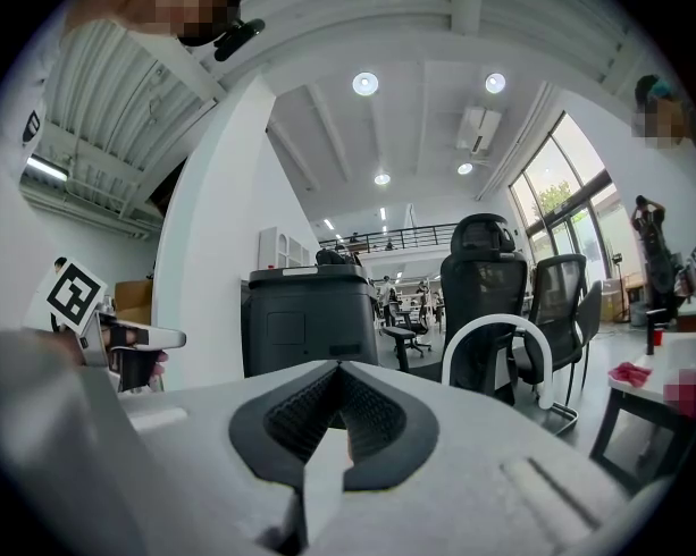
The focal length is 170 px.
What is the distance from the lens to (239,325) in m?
0.57

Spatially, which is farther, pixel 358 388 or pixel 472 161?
pixel 472 161

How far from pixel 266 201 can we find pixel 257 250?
801mm

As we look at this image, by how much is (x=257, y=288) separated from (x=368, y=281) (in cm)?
46.4

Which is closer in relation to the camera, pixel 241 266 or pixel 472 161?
pixel 241 266

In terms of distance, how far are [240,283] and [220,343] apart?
9.35 inches

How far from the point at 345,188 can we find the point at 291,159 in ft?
6.97

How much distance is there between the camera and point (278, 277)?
0.60 meters

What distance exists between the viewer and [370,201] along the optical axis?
595.1 cm

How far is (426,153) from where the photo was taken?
4217 mm

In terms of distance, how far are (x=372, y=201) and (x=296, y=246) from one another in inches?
177.61

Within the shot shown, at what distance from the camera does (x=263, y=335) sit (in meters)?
0.61

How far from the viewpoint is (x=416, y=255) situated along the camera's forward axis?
17.375 ft

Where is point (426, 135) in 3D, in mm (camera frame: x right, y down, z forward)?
(2147, -3848, 3676)

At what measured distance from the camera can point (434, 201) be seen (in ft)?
17.42

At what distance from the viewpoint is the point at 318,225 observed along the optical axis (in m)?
6.62

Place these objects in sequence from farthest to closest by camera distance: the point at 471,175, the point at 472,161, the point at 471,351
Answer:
the point at 471,175
the point at 472,161
the point at 471,351

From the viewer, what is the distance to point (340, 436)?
37.4 cm

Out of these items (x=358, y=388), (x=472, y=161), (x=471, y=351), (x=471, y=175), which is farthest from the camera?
(x=471, y=175)

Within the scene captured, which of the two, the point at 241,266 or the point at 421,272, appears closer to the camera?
the point at 241,266

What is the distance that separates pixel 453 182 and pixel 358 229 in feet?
12.45

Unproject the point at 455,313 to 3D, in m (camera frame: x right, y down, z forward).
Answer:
(0.357, 0.117, 0.513)

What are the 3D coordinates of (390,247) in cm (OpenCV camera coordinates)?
(144.9, -103.8, 581.9)
